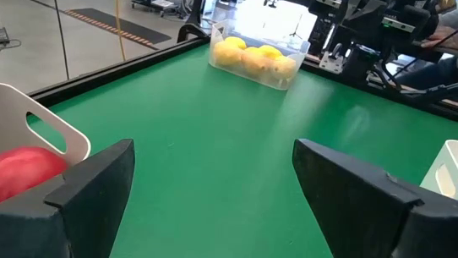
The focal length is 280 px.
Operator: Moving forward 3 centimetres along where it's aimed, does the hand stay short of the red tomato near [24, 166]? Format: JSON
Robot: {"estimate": true}
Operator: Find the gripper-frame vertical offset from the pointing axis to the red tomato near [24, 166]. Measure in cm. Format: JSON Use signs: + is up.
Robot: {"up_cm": -4.4}
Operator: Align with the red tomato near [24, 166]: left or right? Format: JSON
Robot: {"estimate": "left"}
